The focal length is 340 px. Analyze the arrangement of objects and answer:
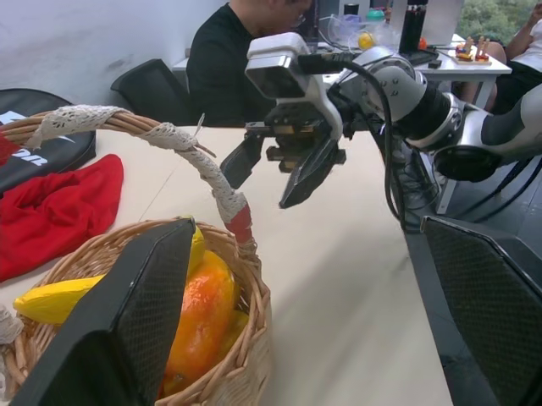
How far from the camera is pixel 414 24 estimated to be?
113.6cm

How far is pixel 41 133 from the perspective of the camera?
177 millimetres

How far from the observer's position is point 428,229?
0.10 metres

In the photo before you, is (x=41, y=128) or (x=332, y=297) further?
(x=332, y=297)

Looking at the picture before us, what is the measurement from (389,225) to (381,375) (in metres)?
0.21

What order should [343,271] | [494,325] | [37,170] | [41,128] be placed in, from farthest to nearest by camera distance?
[37,170] > [343,271] > [41,128] > [494,325]

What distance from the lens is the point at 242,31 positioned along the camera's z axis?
0.90m

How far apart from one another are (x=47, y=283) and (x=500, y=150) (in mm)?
455

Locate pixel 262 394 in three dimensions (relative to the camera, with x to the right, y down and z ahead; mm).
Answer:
(-7, 166, 289)

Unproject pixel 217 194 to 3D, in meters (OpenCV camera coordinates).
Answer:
(-0.036, -0.007, 0.232)

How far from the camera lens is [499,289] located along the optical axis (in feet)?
0.23

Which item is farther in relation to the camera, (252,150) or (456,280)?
(252,150)

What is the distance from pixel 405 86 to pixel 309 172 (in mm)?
164

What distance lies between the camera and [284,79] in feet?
0.82

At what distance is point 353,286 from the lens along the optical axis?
385 millimetres

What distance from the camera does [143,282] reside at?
0.218 ft

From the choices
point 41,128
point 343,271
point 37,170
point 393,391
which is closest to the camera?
point 41,128

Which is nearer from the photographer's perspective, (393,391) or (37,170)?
(393,391)

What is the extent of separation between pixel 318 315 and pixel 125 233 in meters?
0.22

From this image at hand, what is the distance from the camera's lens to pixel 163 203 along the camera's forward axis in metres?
0.55

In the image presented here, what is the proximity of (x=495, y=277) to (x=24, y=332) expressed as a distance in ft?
1.02

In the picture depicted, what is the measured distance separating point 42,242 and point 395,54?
50.8 cm

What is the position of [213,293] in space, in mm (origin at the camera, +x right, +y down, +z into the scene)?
(-46, 74, 275)
